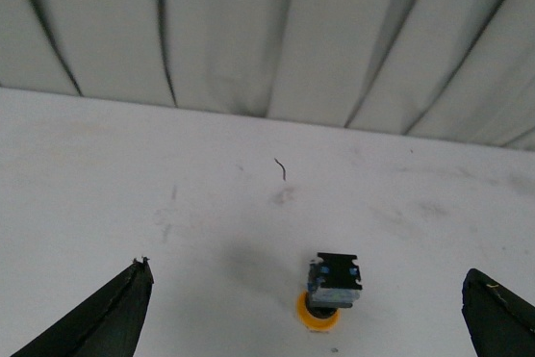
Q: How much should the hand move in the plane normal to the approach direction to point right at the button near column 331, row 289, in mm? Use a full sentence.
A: Aligning the claw with the button near column 331, row 289 in the end effector's frame takes 38 mm to the right and 135 mm down.
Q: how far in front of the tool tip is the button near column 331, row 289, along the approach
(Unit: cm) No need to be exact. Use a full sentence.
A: Only counting the approach direction, the button near column 331, row 289 is forward of the fingertip plane by 13 cm.
